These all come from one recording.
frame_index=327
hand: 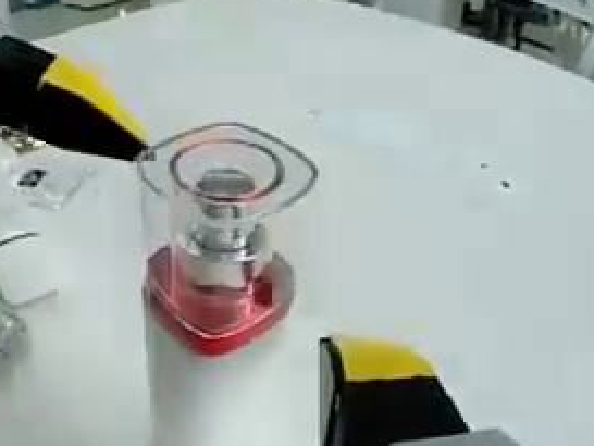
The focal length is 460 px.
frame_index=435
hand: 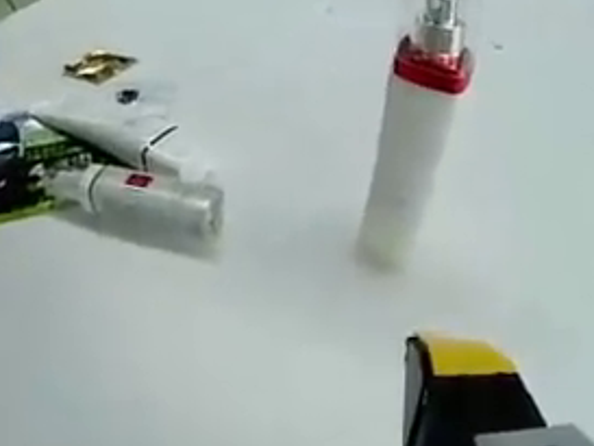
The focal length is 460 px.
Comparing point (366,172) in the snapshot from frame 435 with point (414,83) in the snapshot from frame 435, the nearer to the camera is point (414,83) in the snapshot from frame 435.
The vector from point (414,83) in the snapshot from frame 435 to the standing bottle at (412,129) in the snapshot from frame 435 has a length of 2.3 centimeters.
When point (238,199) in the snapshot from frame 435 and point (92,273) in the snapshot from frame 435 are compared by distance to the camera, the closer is point (92,273) in the snapshot from frame 435.
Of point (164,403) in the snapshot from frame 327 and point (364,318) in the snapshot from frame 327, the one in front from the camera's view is point (164,403) in the snapshot from frame 327.
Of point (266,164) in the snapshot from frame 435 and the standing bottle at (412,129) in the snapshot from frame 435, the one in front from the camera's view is the standing bottle at (412,129) in the snapshot from frame 435.
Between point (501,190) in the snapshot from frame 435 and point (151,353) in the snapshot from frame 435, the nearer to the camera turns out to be point (151,353) in the snapshot from frame 435.
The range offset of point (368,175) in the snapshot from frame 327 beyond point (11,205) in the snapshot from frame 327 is 12.8 centimeters.
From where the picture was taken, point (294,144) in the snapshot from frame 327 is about 45.6 centimeters away.
